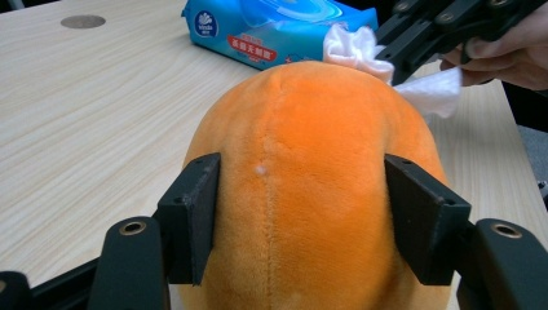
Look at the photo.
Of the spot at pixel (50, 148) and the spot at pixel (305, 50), the spot at pixel (305, 50) is higher.
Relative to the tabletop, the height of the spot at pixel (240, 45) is 0.024 m.
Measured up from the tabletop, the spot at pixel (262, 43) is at 0.034 m.
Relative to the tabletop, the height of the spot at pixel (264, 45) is 0.033 m.
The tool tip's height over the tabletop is 0.069 m.
